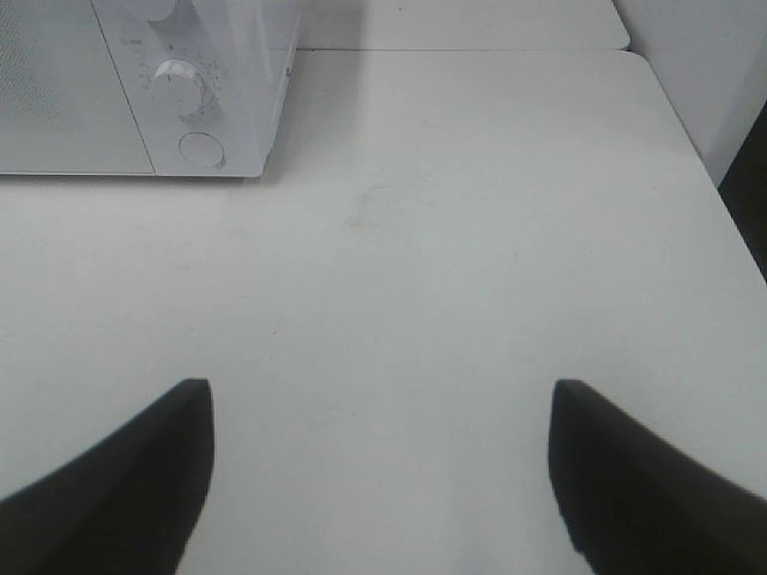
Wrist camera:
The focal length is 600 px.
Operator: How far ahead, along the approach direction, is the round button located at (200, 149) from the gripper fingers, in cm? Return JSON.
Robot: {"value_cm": 40.0}
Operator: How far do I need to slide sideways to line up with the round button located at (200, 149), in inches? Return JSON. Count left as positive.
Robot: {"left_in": 5.6}
